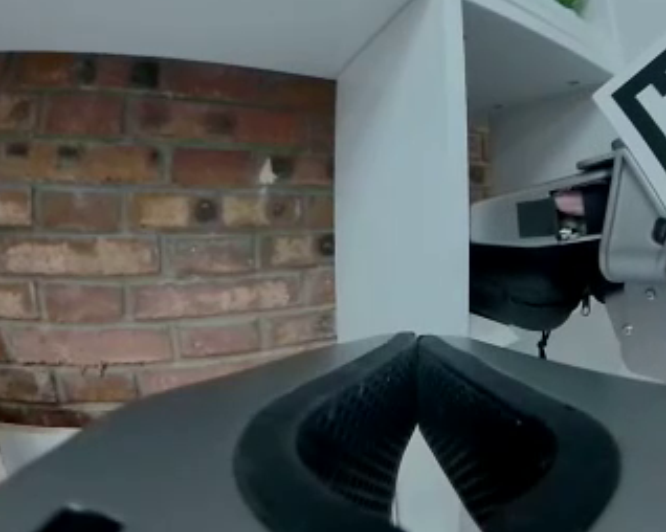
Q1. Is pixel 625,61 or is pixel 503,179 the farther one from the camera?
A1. pixel 503,179

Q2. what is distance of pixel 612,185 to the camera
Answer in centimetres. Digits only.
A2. 9.7

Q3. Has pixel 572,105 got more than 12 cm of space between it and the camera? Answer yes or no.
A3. Yes.

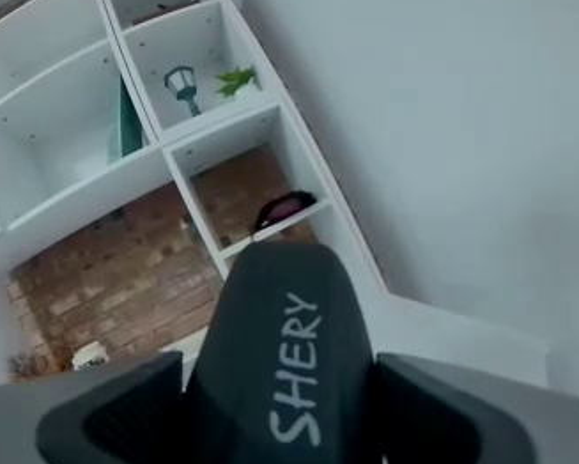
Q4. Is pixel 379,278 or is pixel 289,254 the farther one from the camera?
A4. pixel 379,278

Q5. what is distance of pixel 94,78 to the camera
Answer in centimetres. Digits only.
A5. 54.4

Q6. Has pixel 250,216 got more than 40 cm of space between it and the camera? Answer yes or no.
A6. Yes.

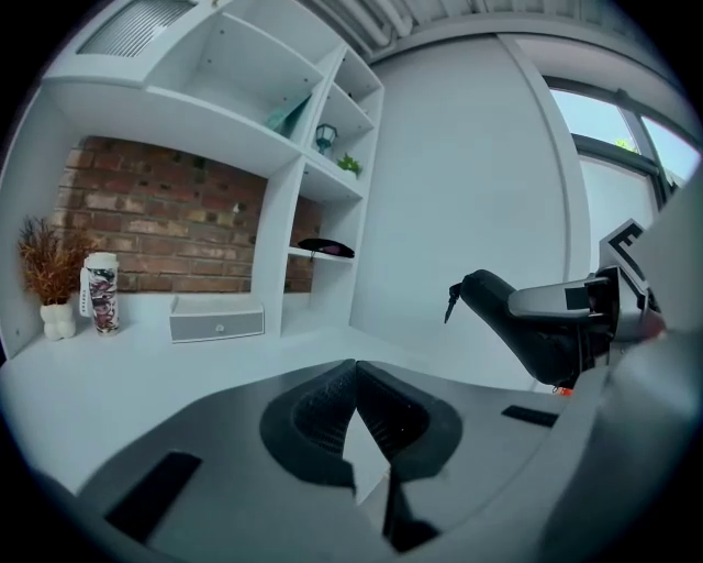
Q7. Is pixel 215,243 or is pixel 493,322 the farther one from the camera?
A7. pixel 215,243

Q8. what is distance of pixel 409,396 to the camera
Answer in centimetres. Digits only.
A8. 6.1

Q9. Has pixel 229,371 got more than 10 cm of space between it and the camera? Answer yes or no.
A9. Yes.

